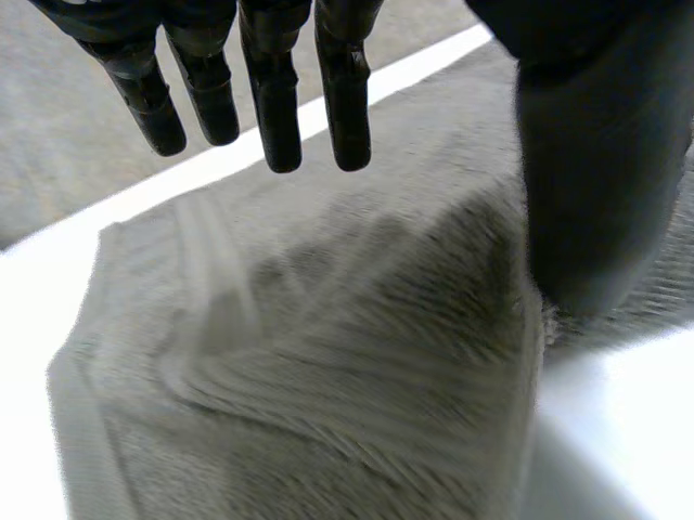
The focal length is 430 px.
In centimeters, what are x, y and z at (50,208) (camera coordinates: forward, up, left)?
(62.0, 8.1, 43.8)

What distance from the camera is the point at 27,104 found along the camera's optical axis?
56.3 centimetres

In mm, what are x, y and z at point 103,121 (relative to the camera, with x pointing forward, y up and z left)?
(599, 202, 347)

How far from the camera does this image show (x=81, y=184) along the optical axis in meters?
0.621

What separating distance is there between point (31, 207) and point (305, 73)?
450 millimetres

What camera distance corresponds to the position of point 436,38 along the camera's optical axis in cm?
70.3

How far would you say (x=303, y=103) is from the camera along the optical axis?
677mm

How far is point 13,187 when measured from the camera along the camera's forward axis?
0.596 m

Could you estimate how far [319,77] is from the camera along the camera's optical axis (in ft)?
2.188

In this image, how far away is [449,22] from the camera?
70.1 centimetres

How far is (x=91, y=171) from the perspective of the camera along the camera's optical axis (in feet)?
2.029

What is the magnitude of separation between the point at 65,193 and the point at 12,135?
0.094 m

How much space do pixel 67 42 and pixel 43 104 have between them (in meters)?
0.088

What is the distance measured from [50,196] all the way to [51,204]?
0.038ft

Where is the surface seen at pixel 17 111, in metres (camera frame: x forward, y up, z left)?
(0.563, 0.204, 0.441)

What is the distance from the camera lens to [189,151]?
2.120ft
